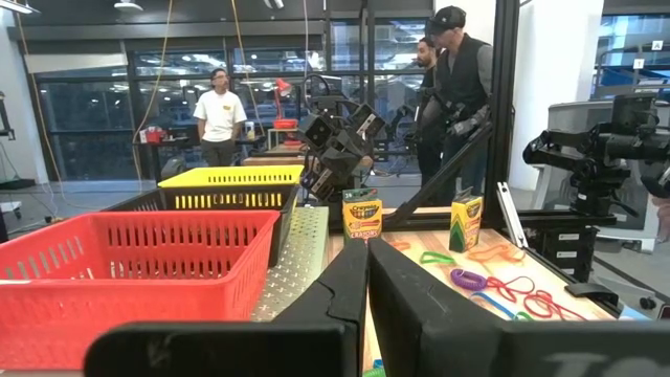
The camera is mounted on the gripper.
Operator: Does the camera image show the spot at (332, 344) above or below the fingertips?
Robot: In the camera image, the spot at (332, 344) is below the fingertips.
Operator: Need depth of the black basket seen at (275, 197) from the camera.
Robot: The photo places the black basket seen at (275, 197) at a depth of 37 cm.
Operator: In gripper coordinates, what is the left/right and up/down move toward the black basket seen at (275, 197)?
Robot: The in-plane displacement from the gripper axis to the black basket seen at (275, 197) amounts to 8 cm to the left and 8 cm down.
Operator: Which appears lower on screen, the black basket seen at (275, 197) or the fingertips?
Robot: In the image, the fingertips appear lower than the black basket seen at (275, 197).
